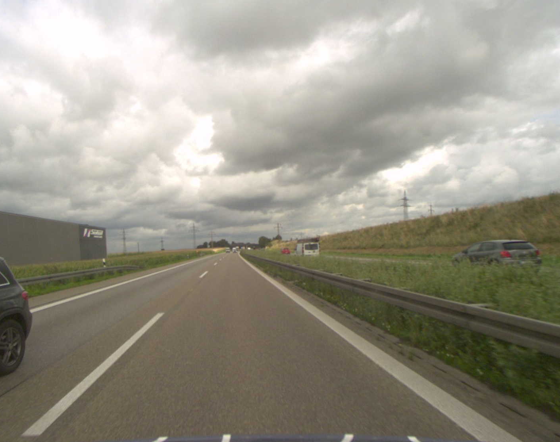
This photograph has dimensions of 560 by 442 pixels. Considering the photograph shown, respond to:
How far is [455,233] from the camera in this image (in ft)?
138

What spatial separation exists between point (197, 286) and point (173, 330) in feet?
29.6

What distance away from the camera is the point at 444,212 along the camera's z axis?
173 ft

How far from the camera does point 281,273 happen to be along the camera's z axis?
65.4 feet

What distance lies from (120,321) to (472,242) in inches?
1426

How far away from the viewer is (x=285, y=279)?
17960 mm

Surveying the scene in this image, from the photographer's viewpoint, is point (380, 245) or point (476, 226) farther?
point (380, 245)

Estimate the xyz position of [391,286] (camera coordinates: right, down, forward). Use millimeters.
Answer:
(2397, 1495, 8423)

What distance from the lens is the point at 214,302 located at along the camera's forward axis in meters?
11.1

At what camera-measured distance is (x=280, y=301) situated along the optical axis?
11128 mm

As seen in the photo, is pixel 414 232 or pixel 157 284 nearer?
pixel 157 284

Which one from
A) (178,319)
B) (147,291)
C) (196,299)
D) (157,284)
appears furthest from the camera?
(157,284)

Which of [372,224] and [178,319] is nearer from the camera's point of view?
[178,319]

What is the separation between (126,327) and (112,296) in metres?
6.24

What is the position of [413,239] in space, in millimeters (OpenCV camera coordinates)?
(16703, 2562, 49673)

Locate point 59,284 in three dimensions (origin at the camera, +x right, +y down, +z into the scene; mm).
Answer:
(-11409, 3239, 16928)

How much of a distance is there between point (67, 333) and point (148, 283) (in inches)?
456

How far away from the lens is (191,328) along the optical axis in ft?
24.3

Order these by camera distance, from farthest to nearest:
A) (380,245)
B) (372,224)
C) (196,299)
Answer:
(372,224), (380,245), (196,299)

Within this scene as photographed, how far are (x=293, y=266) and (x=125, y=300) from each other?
8706mm

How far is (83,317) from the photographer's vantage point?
8703 millimetres

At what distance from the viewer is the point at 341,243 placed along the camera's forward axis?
81.3m

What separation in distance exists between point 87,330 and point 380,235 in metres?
59.7
